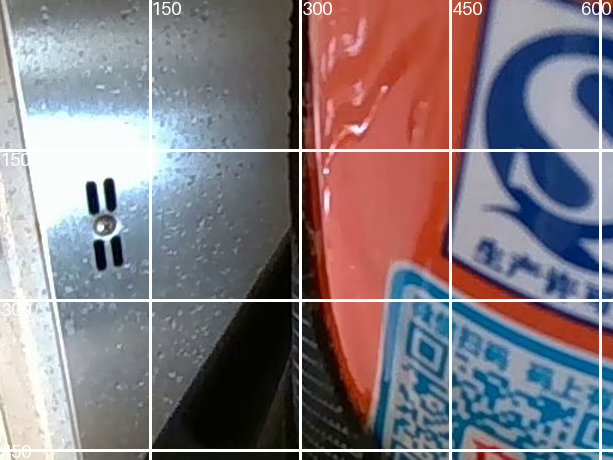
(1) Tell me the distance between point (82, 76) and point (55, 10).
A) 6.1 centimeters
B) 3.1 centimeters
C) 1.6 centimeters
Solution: B
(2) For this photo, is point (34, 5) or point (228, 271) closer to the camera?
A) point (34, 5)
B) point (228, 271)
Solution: A
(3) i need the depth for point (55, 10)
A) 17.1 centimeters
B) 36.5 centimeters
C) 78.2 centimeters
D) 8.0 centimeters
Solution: B
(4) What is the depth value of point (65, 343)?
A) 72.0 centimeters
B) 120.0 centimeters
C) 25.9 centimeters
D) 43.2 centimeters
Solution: D
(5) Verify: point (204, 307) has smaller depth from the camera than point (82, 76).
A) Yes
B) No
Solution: B
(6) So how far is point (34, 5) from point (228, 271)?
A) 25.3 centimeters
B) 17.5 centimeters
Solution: B
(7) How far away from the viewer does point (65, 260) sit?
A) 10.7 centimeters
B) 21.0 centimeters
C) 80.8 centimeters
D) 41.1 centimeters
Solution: D
